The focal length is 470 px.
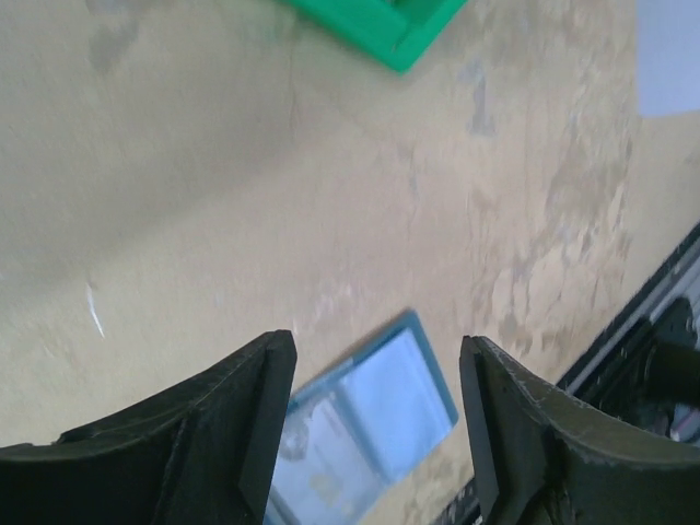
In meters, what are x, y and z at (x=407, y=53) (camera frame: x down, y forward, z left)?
(-0.125, 0.279, -0.035)

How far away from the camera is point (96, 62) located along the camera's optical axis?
0.235 m

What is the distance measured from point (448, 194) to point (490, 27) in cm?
13.5

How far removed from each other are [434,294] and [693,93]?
21.2 centimetres

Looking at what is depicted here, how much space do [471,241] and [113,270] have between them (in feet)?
0.787

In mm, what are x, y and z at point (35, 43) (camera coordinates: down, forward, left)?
(-97, 224, 139)

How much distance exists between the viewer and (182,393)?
9.6cm

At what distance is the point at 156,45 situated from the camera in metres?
0.247

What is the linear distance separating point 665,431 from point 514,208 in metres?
0.351

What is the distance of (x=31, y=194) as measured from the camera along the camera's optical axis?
0.745 ft

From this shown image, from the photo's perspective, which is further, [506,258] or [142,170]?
[506,258]

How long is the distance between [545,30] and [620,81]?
4.68 inches

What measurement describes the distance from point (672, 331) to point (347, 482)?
16.64 inches

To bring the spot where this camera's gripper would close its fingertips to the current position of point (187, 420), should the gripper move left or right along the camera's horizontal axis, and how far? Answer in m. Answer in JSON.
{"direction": "left", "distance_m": 0.036}

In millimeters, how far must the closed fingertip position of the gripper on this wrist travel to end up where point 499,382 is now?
56

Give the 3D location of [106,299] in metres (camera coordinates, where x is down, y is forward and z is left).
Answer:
(0.018, 0.244, 0.119)

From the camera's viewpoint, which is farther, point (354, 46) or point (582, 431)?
point (354, 46)

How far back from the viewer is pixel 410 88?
321 mm

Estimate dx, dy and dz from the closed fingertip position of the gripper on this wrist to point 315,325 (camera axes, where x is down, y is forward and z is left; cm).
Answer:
(1.4, 15.1, 2.9)

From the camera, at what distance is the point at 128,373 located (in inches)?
9.87

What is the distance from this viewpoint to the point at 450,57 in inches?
13.21

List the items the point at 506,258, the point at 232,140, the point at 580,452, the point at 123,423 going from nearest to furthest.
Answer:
the point at 580,452
the point at 123,423
the point at 232,140
the point at 506,258

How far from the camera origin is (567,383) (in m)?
0.431

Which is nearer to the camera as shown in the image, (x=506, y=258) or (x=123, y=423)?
(x=123, y=423)

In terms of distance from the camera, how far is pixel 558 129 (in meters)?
0.398

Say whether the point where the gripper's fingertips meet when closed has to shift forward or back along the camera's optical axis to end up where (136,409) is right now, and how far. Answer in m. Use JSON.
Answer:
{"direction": "back", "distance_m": 0.058}

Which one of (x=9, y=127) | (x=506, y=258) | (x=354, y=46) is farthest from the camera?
(x=506, y=258)
